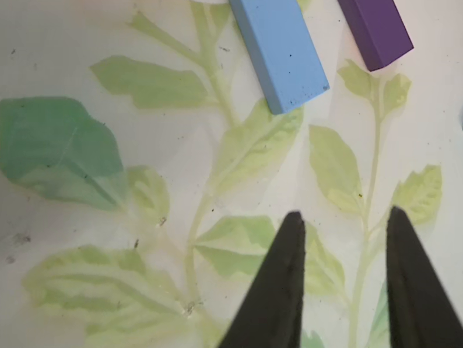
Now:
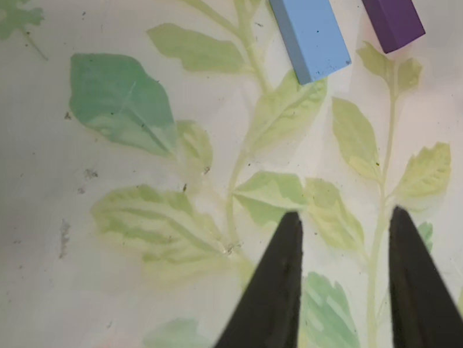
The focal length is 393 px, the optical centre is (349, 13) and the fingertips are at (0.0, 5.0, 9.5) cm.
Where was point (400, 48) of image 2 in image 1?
[387, 66]
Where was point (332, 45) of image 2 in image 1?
[307, 69]
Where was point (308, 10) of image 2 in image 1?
[279, 32]
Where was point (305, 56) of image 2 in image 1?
[276, 85]
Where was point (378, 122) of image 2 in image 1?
[361, 149]
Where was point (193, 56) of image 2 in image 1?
[146, 92]
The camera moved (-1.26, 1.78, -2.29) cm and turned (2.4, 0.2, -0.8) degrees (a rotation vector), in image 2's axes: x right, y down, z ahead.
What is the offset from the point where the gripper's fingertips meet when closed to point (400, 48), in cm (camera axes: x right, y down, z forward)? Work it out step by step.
Same point in image 1: (387, 66)
Lens distortion: small
Corrected for the turn = (387, 66) rotated by (-2.4, -0.2, 0.8) degrees = (385, 83)
Shift in y = 83 - 48 = 35 px
Pixels from centre = 83 - 13 = 70 px
Depth = (focal length × move down - pixels from centre × move ahead) / shift = (393 × 1.78 - 70 × (-2.29)) / 35 = (699.54 - (-160.3)) / 35 = 859.84 / 35 = 24.6 cm
Right of the camera = (x - centre x) × depth / focal length = (400 - 349) × 24.6 / 393 = 3.2 cm
Down from the camera = (y - centre y) × depth / focal length = (48 - 13) × 24.6 / 393 = 2.2 cm
Offset = (right, down, depth) - fingertips = (3.2, 2.2, 24.6) - (0.0, 5.0, 9.5) = (3.2, -2.8, 15.1) cm
Between the fingers? no
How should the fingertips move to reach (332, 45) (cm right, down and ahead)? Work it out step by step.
Same point in image 1: (307, 69)
Lens distortion: small
Corrected for the turn = (307, 69) rotated by (-2.4, -0.2, 0.8) degrees = (304, 85)
Shift in y = 85 - 45 = 40 px
Pixels from centre = 85 - 13 = 72 px
Depth = (focal length × move down - pixels from centre × move ahead) / shift = (393 × 1.78 - 72 × (-2.29)) / 40 = (699.54 - (-164.88)) / 40 = 864.42 / 40 = 21.6 cm
Right of the camera ≈ -1.0 cm
Down from the camera ≈ 1.6 cm
Offset = (right, down, depth) - fingertips = (-1.0, 1.6, 21.6) - (0.0, 5.0, 9.5) = (-1.0, -3.4, 12.1) cm
Between the fingers? no
